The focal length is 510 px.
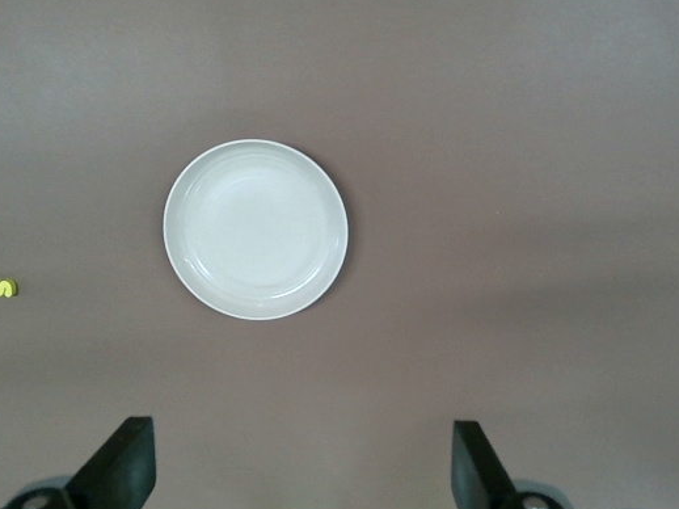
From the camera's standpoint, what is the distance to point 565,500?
0.651 metres

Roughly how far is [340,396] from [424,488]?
16.9 cm

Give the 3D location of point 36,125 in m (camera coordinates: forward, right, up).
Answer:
(0.543, -0.328, 0.140)

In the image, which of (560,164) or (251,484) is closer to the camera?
(560,164)

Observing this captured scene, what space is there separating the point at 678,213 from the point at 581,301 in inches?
5.61

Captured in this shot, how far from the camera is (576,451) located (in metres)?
0.634

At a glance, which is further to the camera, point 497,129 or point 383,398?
point 383,398

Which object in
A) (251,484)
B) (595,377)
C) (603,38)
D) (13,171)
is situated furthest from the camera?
(251,484)

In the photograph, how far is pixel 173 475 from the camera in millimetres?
648

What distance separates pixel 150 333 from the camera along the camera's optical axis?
1.973 feet

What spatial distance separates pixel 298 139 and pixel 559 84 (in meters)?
0.282

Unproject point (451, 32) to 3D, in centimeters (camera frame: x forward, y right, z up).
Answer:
(51.7, 11.5, 22.9)

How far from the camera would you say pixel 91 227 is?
0.571 metres

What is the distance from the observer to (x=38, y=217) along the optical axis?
1.863ft

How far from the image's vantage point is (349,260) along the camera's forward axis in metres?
0.577

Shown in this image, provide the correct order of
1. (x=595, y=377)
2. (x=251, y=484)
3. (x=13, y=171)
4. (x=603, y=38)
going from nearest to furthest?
(x=603, y=38) < (x=13, y=171) < (x=595, y=377) < (x=251, y=484)

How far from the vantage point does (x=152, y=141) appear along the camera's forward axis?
546 millimetres

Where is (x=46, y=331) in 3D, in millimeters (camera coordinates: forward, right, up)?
(602, -349, -91)

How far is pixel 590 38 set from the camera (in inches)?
20.35

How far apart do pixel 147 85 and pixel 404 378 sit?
439mm

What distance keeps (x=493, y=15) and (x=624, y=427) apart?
51.1 centimetres

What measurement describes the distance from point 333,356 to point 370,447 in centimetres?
13.3
